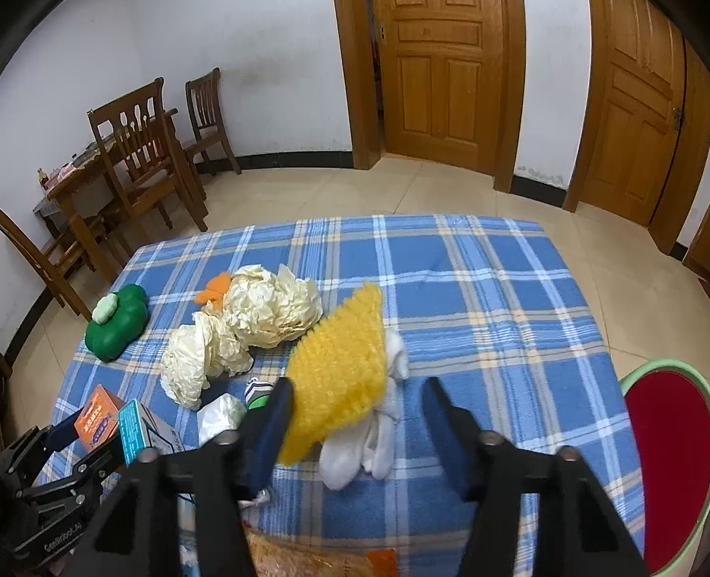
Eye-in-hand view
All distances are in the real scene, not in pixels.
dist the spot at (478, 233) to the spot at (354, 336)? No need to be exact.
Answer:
Around 22 cm.
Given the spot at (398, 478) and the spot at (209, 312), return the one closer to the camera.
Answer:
The spot at (398, 478).
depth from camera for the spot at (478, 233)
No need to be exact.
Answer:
Around 28 cm.
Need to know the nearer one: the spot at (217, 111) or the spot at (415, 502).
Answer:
The spot at (415, 502).
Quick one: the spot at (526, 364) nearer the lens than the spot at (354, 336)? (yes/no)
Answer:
No.
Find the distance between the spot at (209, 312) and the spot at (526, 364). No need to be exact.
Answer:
Around 23 cm.
